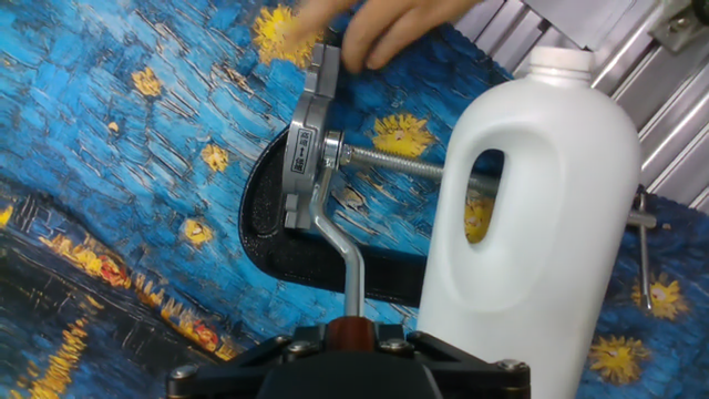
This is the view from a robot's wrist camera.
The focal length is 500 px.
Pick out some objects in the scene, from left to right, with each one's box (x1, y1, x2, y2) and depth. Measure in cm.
1. silver metal bracket: [282, 43, 340, 229]; 33.5 cm
2. white plastic jug: [418, 48, 640, 399]; 33.1 cm

